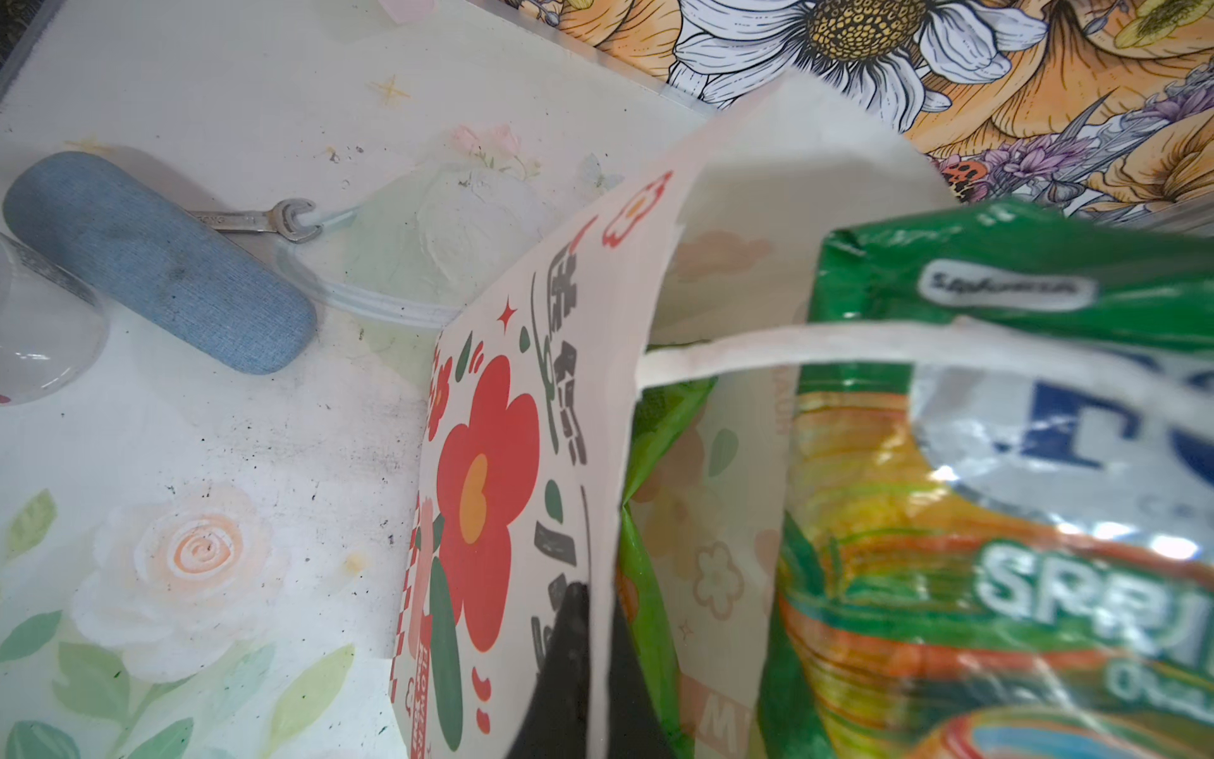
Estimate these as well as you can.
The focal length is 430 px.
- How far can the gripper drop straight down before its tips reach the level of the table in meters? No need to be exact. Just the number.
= 0.24
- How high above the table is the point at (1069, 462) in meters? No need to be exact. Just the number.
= 0.30
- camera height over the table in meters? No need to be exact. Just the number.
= 0.34
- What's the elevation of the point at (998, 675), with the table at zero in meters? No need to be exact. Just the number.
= 0.29
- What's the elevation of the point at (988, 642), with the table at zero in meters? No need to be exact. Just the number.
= 0.29
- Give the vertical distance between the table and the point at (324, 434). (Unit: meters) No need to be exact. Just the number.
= 0.00
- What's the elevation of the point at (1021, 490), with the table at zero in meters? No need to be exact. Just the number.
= 0.30
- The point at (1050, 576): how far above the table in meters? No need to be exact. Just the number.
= 0.30
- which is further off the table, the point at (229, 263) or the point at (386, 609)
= point at (229, 263)
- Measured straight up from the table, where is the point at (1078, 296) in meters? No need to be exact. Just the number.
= 0.31
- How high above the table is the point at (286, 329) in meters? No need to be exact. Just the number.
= 0.03
